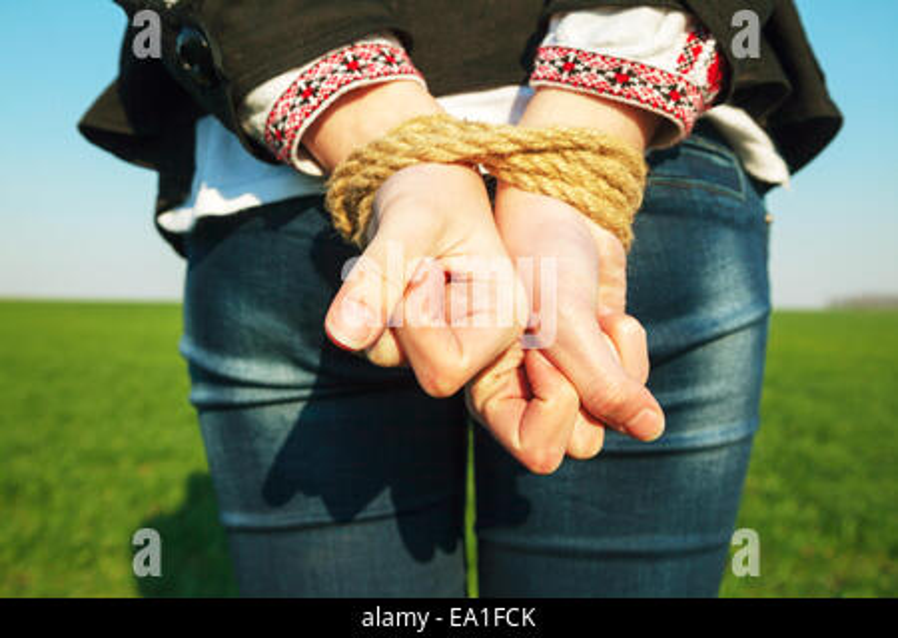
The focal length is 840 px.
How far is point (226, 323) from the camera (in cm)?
52.0
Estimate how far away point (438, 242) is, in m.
0.355
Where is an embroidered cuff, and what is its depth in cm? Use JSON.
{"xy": [641, 80], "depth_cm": 40.0}
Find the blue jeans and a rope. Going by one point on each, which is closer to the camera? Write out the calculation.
Blue jeans: at (406, 449), depth ≈ 55.4 cm
Rope: at (505, 158), depth ≈ 39.0 cm
Comparison: 39.0 < 55.4
Answer: rope
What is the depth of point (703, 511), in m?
0.519
